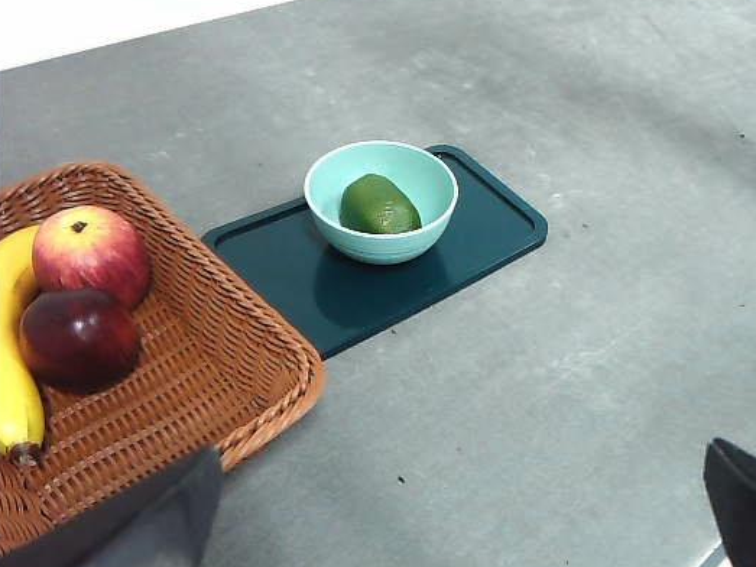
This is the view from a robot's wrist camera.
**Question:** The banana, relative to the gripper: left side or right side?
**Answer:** Left.

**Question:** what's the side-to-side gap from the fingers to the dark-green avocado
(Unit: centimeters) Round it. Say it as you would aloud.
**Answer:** Left: seven centimetres.

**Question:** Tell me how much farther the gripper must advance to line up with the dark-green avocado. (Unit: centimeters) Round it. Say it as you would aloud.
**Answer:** Forty-two centimetres.

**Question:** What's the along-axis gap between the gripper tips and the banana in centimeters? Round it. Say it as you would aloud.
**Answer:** Twenty-five centimetres.

